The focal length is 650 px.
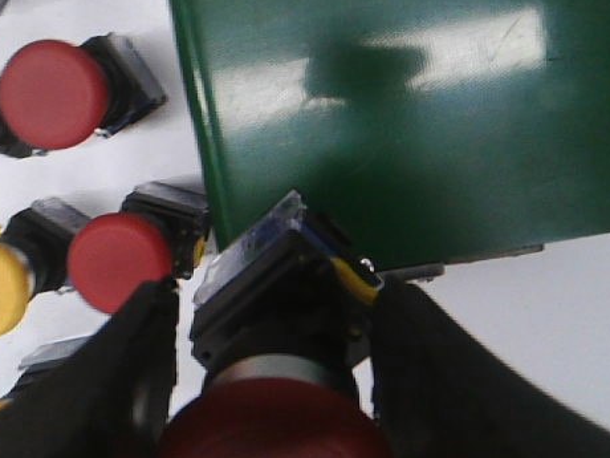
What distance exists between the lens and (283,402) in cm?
10.1

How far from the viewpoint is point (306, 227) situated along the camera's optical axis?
0.463 feet

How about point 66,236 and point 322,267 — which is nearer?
point 322,267

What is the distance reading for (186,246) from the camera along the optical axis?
26.5 cm

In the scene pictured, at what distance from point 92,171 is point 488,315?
0.194 m

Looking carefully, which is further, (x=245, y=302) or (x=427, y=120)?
(x=427, y=120)

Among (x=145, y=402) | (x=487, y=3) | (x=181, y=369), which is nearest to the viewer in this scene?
(x=145, y=402)

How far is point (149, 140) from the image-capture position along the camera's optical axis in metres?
0.295

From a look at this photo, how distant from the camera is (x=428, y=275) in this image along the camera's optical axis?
0.743 ft

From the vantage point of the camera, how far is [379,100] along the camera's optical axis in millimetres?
215

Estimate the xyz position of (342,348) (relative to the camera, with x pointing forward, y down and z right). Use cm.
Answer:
(13.0, 2.3, 0.7)

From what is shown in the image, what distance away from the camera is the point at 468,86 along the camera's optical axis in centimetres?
21.1

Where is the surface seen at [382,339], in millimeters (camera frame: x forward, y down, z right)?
(124, 20, 14)

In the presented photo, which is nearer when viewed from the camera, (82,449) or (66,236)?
(82,449)

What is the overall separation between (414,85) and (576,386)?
17.1 cm

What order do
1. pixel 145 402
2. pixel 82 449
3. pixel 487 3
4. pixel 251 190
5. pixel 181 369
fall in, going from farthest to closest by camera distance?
pixel 181 369, pixel 251 190, pixel 487 3, pixel 145 402, pixel 82 449

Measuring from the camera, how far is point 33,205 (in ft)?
0.952

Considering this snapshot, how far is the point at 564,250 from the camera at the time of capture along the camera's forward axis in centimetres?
29.1

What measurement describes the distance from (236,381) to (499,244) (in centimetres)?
14.1

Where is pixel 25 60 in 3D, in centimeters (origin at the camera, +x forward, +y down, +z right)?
(21.9, -5.8, -9.7)

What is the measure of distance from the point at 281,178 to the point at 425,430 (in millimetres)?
136

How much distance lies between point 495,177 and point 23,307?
6.96 inches

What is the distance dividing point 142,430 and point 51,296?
9.48 inches
